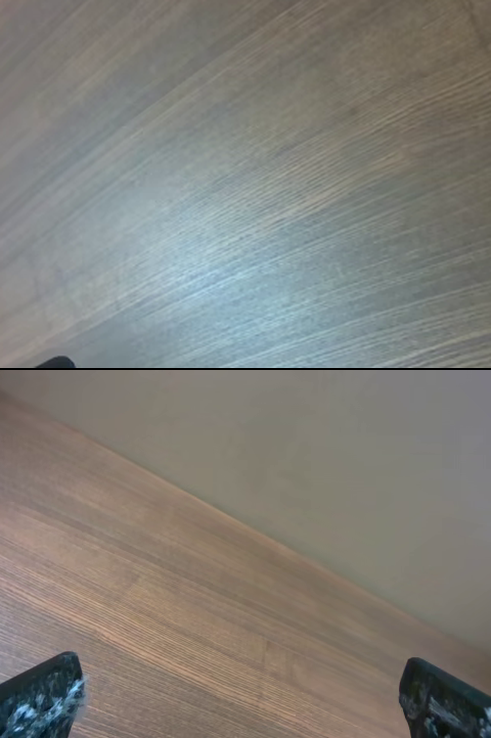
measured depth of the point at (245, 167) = 0.404 m
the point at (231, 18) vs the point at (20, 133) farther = the point at (20, 133)
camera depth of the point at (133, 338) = 0.467 m
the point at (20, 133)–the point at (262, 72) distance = 0.306 m
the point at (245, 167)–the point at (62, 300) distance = 0.253 m
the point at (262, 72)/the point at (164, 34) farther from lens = the point at (164, 34)
